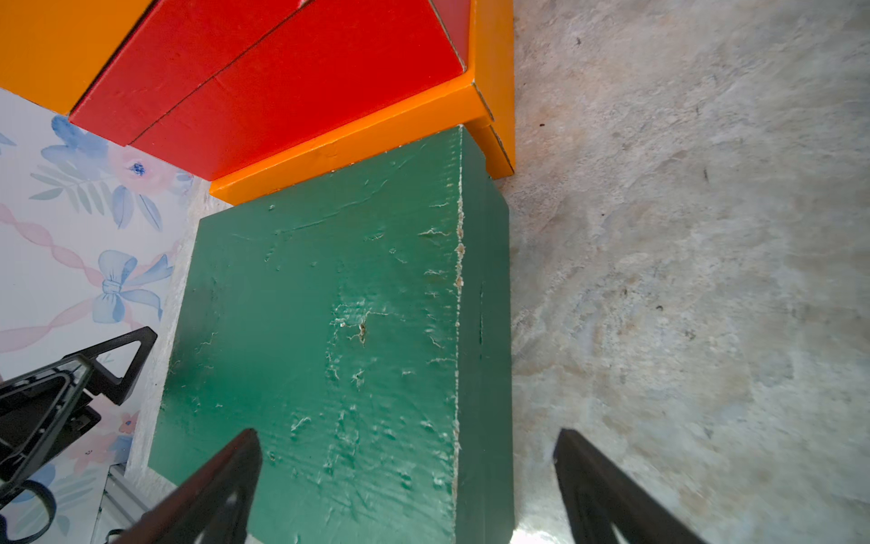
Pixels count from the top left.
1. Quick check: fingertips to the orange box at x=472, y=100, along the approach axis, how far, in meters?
0.168 meters
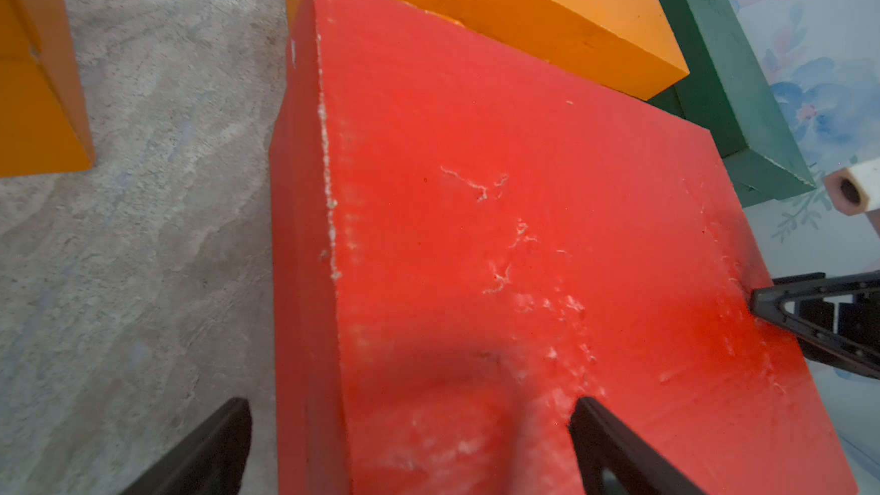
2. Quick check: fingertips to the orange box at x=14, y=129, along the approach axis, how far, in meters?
0.063 meters
